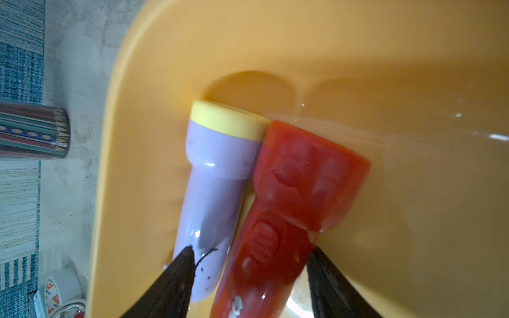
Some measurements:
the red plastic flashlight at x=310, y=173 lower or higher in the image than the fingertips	Higher
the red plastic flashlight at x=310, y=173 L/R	Right
